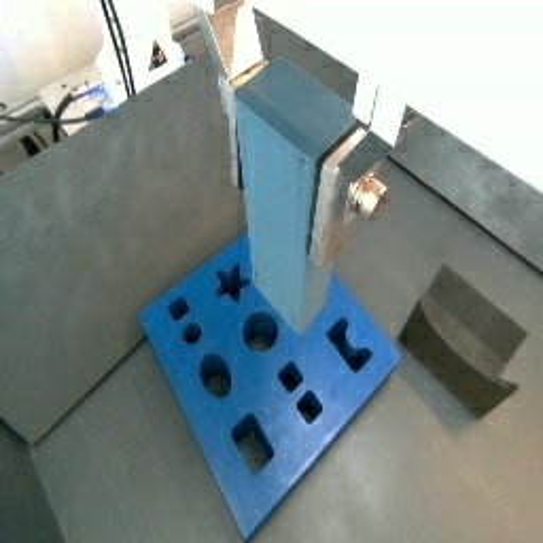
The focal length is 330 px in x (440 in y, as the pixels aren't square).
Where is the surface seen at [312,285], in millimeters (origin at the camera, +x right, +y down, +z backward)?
(24, 4, -168)

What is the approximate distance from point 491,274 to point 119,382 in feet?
1.829

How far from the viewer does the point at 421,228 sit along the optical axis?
0.556m

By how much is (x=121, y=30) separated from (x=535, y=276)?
680mm

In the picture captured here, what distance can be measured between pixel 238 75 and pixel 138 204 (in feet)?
1.112

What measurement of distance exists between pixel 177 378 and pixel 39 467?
177mm

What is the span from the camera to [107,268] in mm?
418

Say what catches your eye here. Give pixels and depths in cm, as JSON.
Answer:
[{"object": "olive-brown U-shaped holder", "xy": [463, 336], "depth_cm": 46.0}]

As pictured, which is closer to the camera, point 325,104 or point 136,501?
point 325,104

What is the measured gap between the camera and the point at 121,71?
19.72 inches

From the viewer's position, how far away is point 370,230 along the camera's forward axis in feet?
1.808

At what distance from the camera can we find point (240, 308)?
41.8 centimetres

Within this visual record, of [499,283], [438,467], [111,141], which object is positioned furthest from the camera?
[499,283]

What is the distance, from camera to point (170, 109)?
1.472 ft

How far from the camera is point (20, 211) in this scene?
1.158 feet

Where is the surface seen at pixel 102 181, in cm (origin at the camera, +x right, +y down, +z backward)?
(-20.0, -8.6, -40.7)

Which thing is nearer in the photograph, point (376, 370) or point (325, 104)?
point (325, 104)

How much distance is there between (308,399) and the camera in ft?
1.267
